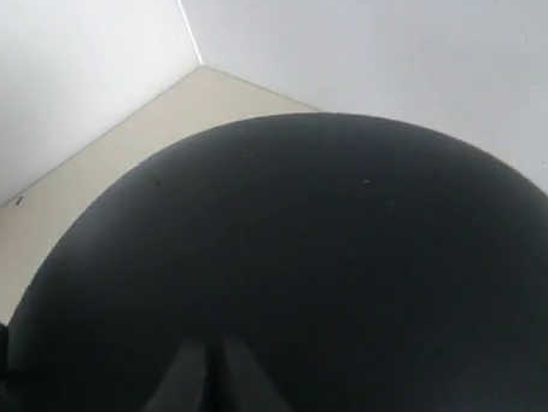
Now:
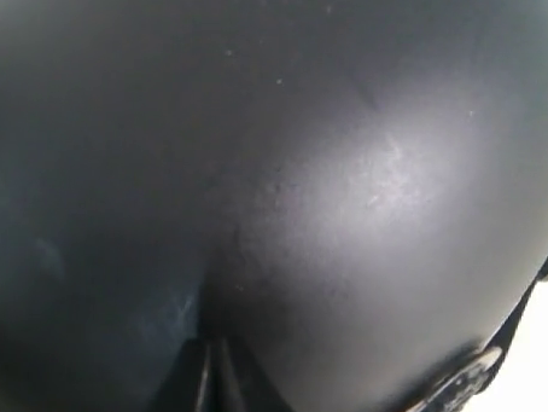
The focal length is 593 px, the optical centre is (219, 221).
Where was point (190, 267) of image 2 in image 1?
out of view
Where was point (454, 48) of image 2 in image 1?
out of view
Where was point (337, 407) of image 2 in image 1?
out of view
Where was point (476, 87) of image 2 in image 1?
out of view
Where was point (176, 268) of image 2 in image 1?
out of view
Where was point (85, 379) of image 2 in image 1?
out of view
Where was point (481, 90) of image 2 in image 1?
out of view
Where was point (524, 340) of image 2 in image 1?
out of view
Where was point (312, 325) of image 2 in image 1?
out of view
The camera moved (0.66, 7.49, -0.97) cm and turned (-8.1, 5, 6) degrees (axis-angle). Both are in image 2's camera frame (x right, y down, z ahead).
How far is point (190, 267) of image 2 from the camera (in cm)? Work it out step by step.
Match in image 1: out of view, so can't triangulate
Estimated depth ≈ 11.6 cm
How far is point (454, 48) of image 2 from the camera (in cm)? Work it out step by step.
Match in image 1: out of view, so can't triangulate
Estimated depth ≈ 12.0 cm
